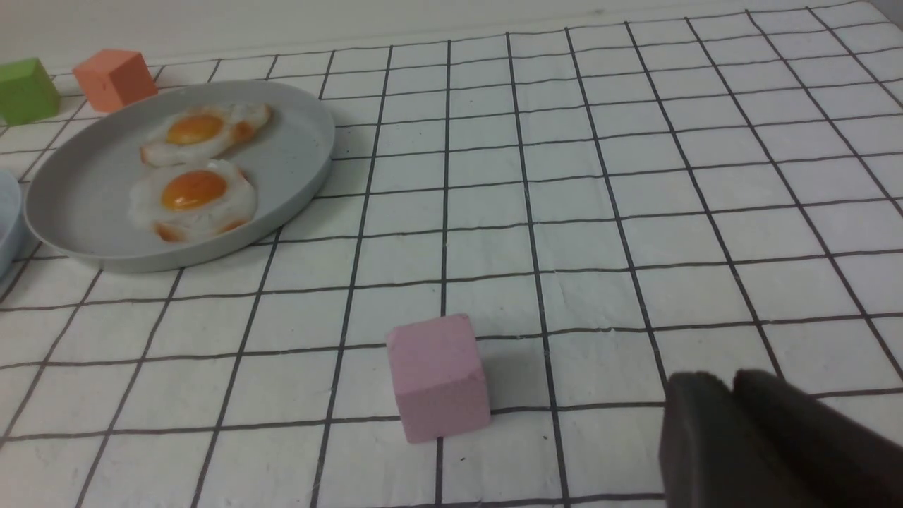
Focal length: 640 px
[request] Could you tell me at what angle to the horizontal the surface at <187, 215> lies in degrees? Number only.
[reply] 5
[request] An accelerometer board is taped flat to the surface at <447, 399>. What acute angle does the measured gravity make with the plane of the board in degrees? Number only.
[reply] 0
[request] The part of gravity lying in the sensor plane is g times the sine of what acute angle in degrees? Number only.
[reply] 48
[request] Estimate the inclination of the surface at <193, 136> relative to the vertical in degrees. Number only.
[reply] 82
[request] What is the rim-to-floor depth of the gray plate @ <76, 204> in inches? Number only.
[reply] 0.6
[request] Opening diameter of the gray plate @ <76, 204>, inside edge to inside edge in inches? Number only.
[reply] 7.1
